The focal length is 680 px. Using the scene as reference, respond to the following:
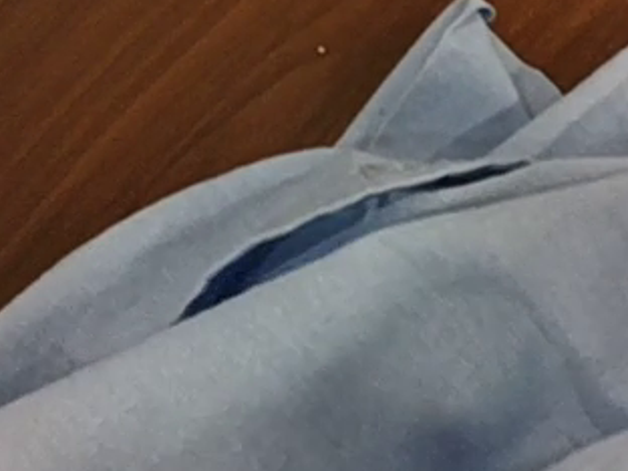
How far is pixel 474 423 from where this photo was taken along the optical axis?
0.156 meters

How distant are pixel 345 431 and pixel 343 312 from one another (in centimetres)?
2.9

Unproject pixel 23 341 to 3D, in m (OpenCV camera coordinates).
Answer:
(-0.090, 0.031, 0.194)

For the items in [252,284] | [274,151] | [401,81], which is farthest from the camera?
[274,151]

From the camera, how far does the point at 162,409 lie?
0.529ft

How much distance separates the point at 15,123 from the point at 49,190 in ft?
0.121

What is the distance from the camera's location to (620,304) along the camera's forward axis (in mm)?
153

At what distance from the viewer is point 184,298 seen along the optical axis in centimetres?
18.6

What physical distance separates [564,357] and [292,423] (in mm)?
68

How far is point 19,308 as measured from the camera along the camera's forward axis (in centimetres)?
19.5

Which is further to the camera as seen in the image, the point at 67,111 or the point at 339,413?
the point at 67,111

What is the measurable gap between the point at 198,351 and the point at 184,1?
158 mm

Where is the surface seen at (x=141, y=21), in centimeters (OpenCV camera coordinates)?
(-7.2, -8.6, 26.3)

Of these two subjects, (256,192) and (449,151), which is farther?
(449,151)

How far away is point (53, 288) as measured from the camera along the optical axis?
0.193m

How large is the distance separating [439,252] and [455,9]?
10.5 centimetres

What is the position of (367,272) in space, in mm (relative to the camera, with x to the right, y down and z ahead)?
(13, 9, 165)

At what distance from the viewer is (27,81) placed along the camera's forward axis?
0.267 metres

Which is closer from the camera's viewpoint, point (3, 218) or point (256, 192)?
point (256, 192)

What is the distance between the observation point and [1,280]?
24.8cm

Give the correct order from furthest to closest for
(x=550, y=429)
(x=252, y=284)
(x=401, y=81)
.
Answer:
(x=401, y=81) → (x=252, y=284) → (x=550, y=429)

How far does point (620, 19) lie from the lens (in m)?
0.229

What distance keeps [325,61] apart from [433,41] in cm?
4.2
